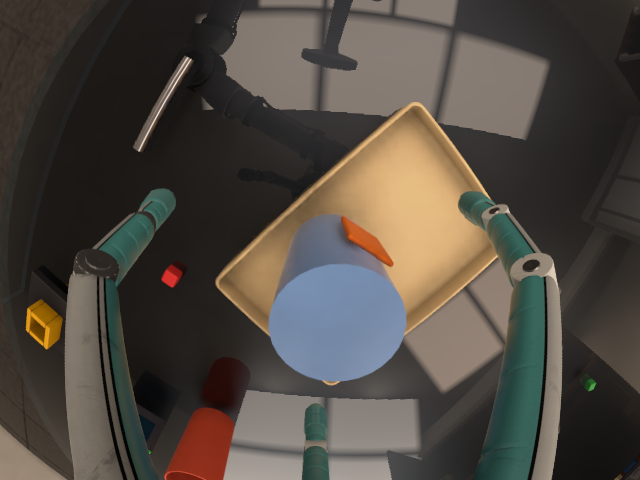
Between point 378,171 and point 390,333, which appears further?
point 378,171

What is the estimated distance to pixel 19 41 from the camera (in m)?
0.784

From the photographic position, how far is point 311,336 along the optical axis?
14.3 cm

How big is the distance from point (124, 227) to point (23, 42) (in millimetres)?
1698

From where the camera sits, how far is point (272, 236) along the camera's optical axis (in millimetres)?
268

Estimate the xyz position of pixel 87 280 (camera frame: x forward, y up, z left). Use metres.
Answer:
(0.068, -0.011, 0.061)

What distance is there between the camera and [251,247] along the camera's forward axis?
246 mm

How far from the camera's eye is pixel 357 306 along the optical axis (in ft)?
0.456

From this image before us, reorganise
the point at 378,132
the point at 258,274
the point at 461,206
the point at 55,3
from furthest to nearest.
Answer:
the point at 55,3 → the point at 258,274 → the point at 378,132 → the point at 461,206

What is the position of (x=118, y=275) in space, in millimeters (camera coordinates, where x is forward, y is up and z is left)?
(85, -11, 62)

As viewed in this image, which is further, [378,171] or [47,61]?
[47,61]

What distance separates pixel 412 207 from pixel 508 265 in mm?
175

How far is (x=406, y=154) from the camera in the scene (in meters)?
0.250

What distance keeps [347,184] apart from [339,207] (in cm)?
2.0

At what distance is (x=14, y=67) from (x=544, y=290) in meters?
1.824

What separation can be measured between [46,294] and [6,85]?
1.491 metres

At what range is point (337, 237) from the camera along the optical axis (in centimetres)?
17.4

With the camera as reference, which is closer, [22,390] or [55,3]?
[55,3]

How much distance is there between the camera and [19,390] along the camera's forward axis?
132.4 centimetres

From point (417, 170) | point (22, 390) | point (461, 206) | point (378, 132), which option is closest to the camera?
point (461, 206)

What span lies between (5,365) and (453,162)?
2.604m

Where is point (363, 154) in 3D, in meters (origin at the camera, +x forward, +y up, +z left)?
(0.250, 0.069, -0.035)

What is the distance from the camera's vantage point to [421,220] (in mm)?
265
